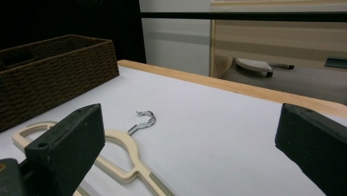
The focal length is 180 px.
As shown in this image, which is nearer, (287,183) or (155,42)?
(287,183)

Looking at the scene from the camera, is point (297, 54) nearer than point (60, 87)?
No

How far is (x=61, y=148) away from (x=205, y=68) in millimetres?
1651

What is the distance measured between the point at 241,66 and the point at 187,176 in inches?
71.05

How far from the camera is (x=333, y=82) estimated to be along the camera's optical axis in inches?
63.71

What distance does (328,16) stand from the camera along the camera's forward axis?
80.0 centimetres

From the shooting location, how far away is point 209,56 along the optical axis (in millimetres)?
1570

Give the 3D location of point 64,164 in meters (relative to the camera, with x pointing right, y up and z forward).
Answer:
(-0.038, -0.023, 0.062)

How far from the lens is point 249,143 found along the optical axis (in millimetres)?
314

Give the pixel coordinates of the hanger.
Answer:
(130, 146)

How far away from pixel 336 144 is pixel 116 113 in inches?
16.15

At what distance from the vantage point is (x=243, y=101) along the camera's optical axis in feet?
1.386

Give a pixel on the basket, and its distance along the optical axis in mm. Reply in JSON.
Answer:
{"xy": [57, 82], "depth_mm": 453}

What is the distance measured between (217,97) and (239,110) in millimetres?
74

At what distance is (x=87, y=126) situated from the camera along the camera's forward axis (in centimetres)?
7.6

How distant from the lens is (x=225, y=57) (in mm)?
1842

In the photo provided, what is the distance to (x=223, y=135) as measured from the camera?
33.5 centimetres

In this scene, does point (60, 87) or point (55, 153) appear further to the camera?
point (60, 87)

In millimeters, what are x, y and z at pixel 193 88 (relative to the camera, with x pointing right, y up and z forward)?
(57, 26, 496)
